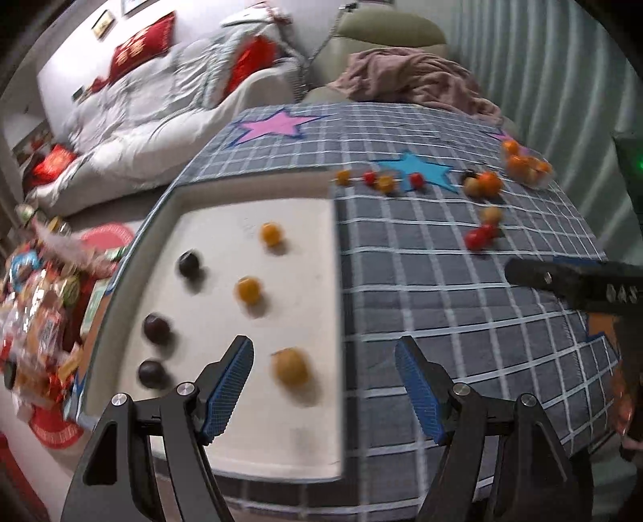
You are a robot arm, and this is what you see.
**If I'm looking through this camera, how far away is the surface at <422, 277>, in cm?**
21.1 cm.

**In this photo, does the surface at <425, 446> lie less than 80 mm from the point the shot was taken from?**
No.

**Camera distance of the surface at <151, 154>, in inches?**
36.3 in.

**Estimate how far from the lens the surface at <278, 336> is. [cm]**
18.1 cm.

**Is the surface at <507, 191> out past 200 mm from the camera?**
Yes.

